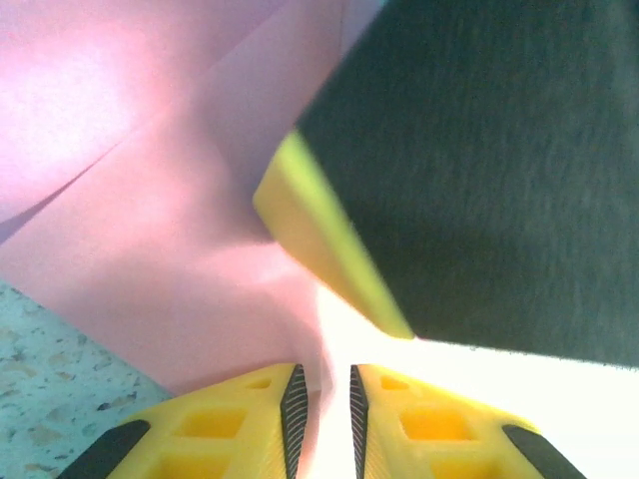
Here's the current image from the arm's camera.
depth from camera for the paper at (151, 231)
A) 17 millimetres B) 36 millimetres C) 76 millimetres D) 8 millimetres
C) 76 millimetres
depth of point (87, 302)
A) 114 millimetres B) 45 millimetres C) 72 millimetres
C) 72 millimetres
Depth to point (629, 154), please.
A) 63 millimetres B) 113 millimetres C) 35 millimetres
C) 35 millimetres
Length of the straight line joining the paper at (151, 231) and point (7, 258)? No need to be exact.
23 millimetres
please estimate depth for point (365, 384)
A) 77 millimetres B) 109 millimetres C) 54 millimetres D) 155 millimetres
A) 77 millimetres
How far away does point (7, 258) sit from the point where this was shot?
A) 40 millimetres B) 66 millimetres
B) 66 millimetres
